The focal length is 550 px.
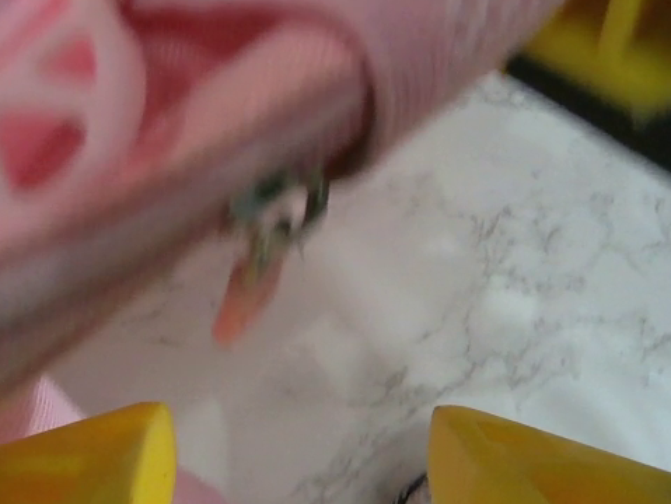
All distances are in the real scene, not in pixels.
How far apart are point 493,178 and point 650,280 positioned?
11.5 cm

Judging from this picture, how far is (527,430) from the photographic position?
0.269 ft

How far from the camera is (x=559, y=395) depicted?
273 millimetres

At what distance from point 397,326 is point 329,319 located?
1.29 inches

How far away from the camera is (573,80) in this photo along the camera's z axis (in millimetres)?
75

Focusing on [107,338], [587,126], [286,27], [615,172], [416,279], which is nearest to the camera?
[286,27]

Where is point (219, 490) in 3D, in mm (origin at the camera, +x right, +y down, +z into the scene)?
(-42, 86, 193)

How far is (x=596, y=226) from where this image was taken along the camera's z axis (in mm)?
326

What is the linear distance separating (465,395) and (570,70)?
198mm

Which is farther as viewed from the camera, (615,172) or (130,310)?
(615,172)

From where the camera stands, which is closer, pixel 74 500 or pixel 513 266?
pixel 74 500

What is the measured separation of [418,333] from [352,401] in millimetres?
46

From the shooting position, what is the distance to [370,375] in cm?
23.4

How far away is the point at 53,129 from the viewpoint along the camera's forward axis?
50mm

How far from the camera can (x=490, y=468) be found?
7.0cm

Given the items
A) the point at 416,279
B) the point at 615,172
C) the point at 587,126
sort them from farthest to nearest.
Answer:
the point at 615,172 → the point at 416,279 → the point at 587,126

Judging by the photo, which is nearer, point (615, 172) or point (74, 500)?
point (74, 500)

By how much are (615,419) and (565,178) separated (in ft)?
0.45

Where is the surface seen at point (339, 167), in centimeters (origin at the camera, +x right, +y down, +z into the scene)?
(0.0, -0.9, 6.1)

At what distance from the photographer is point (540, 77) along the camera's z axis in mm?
80

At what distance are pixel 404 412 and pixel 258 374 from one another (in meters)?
0.07

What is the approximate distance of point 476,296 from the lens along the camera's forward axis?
27.3 centimetres

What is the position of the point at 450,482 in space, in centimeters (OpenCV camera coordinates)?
(1.8, 3.5, 8.4)
